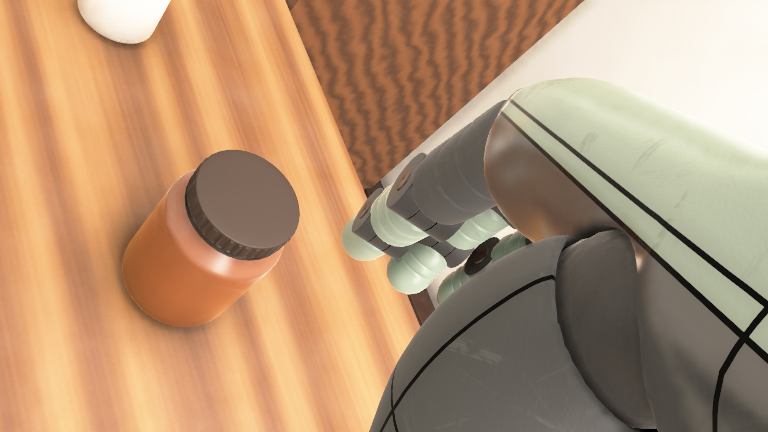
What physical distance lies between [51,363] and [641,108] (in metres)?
0.413

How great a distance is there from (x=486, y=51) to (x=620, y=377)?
4.305 feet

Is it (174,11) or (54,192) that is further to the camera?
(174,11)

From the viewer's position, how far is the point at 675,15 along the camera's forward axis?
1228 mm

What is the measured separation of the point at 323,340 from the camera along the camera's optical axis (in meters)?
0.556

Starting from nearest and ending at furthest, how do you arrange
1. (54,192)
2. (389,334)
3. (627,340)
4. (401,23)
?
(627,340) → (54,192) → (389,334) → (401,23)

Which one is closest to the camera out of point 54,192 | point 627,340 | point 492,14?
point 627,340

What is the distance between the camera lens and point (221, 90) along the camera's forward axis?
24.65 inches

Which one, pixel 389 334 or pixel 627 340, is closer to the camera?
pixel 627 340

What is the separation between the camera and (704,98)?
47.23 inches

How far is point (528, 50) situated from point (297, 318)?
1084mm

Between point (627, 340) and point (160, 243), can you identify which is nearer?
point (627, 340)

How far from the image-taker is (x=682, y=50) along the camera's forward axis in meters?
1.223

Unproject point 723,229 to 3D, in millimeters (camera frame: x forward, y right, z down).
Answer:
(78, 40, 2)

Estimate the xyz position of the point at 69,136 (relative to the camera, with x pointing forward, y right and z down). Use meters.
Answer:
(0.506, -0.239, -0.060)

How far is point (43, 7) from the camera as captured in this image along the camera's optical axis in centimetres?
55.0

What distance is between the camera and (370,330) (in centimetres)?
59.2

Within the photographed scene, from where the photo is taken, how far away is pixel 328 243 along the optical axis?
61.3 cm

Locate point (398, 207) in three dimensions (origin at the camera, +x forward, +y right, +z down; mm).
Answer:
(197, 4, -3)

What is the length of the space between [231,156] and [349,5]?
674 mm

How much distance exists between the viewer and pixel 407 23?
1.144 meters

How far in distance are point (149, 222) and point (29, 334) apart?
0.100 meters

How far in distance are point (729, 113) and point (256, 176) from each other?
3.344 feet
